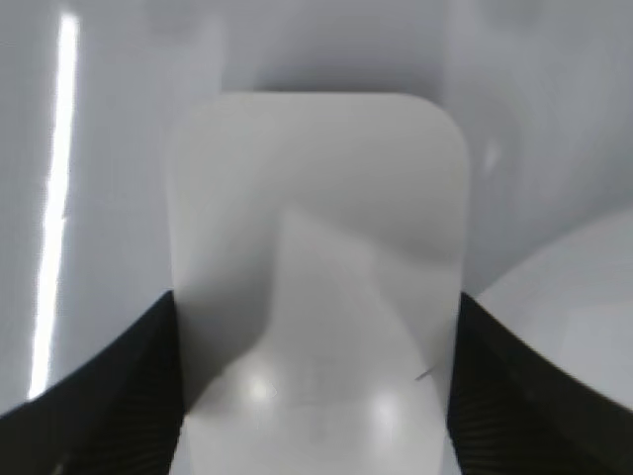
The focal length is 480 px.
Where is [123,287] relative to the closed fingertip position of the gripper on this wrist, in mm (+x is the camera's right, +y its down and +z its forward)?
(-57, -5, 23)

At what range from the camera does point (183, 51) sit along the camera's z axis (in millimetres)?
115

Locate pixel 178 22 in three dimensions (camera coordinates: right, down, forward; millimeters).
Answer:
(-32, -46, 113)

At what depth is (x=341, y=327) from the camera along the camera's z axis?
0.100m

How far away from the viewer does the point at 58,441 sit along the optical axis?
0.063m

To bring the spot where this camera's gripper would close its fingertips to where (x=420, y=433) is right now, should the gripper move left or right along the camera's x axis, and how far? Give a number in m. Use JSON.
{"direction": "right", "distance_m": 0.024}

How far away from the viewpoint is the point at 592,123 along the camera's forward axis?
10.9cm

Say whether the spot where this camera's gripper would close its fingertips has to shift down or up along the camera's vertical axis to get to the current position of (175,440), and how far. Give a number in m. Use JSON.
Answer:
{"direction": "down", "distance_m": 0.021}

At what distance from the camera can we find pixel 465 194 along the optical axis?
0.299 feet

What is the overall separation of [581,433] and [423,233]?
0.135ft

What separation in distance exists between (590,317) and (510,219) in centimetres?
3.5

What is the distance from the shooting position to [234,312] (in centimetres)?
10.0

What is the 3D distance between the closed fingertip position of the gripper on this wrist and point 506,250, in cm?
5.2

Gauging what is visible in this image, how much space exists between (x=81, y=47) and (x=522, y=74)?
0.103 meters

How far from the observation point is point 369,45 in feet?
0.359

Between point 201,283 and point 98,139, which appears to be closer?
point 201,283

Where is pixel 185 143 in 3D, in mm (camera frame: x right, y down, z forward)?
(-25, -14, 90)

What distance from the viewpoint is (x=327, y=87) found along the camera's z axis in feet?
0.374

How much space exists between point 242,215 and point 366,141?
27mm

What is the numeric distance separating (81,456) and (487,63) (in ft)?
0.340

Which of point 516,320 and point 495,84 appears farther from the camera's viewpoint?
point 516,320

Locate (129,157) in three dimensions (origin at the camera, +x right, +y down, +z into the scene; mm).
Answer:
(-50, -16, 128)

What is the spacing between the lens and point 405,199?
0.298 feet

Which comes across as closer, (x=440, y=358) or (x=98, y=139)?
(x=440, y=358)

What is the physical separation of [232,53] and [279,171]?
0.041m
